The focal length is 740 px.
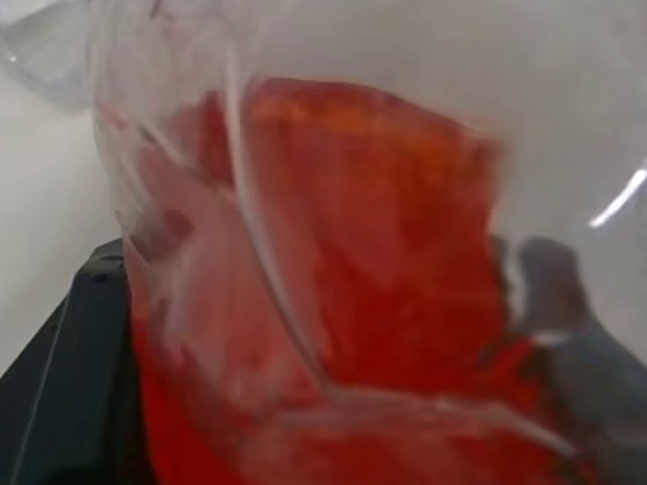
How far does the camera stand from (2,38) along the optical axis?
0.31 metres

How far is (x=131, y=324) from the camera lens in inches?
2.77

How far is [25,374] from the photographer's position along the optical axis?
0.07 meters

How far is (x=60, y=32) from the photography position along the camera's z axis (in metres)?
0.32

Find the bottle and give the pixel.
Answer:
(424, 216)

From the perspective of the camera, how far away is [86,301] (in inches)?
2.83
